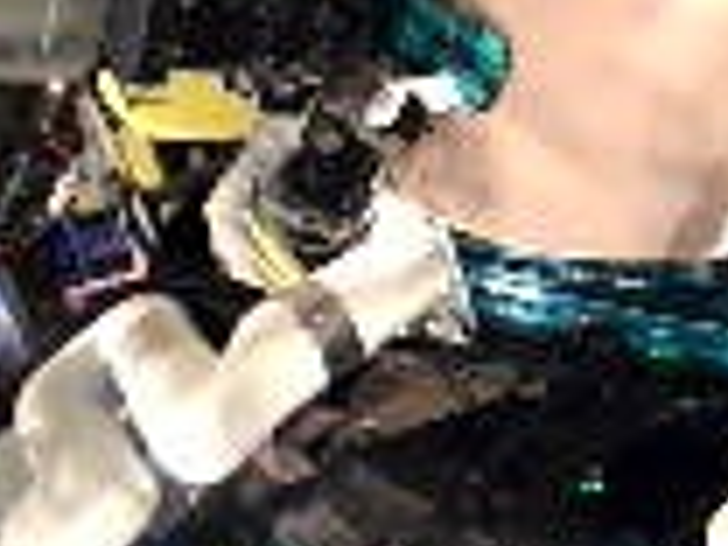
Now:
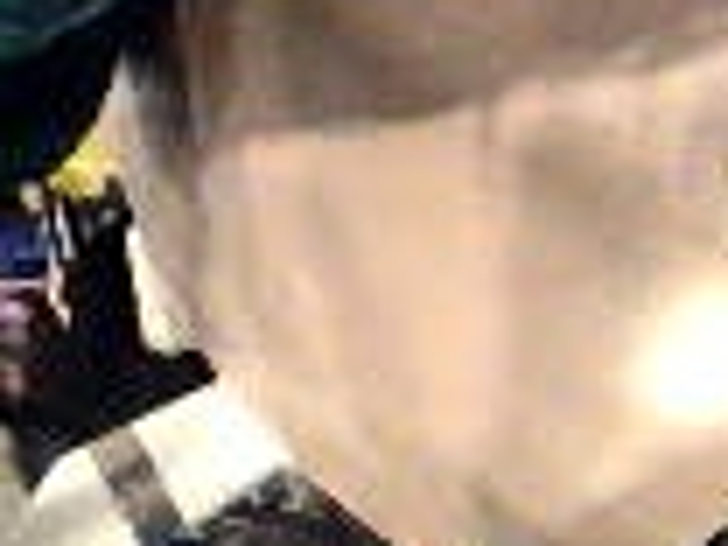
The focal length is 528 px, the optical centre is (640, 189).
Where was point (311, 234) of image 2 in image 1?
[533, 6]
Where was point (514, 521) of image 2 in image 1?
[686, 157]
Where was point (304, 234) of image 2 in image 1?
[526, 9]
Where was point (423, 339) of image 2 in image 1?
[625, 40]
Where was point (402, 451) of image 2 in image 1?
[600, 144]
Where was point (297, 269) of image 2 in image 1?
[516, 39]
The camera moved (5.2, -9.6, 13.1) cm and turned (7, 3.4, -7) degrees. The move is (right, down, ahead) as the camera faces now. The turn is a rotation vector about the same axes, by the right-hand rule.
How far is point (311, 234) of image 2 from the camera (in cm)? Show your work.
Same point in image 1: (533, 6)
Lens distortion: too large to triangulate
Depth by eye ≈ 17.6 cm
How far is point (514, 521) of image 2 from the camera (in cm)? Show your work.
Same point in image 1: (686, 157)
Lens distortion: too large to triangulate
Depth by eye ≈ 16.3 cm
